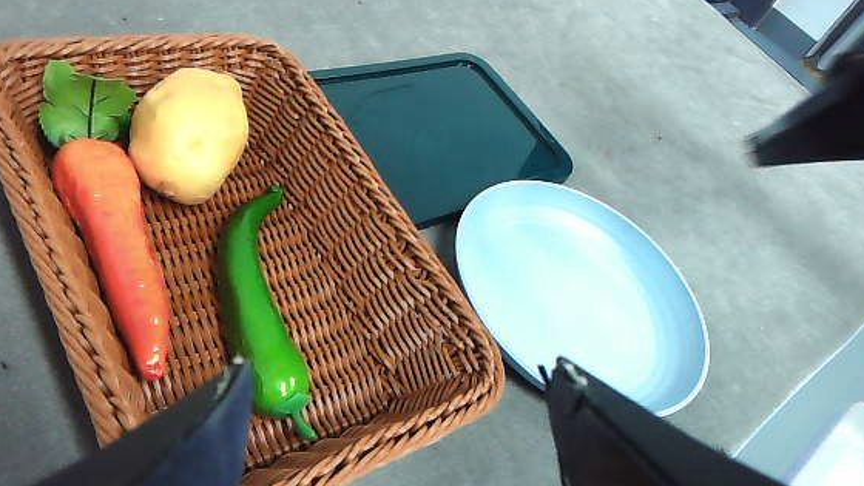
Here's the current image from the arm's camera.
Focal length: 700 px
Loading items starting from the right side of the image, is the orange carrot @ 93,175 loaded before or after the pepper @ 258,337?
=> After.
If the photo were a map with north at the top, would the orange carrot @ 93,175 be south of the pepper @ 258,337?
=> No.
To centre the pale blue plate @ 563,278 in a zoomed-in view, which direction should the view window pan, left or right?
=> Right.
